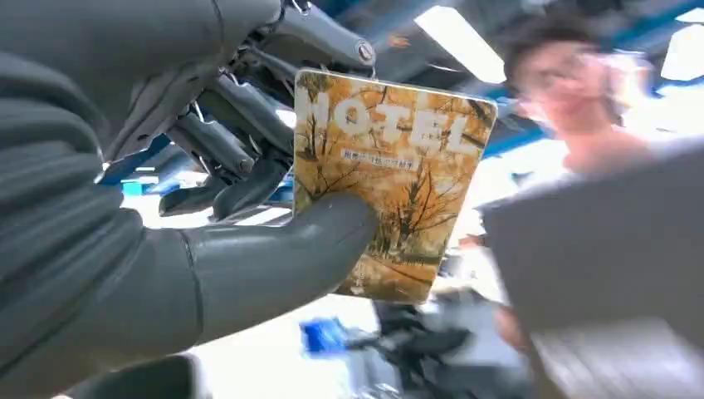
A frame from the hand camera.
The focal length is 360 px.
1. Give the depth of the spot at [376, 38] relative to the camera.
2.39 metres
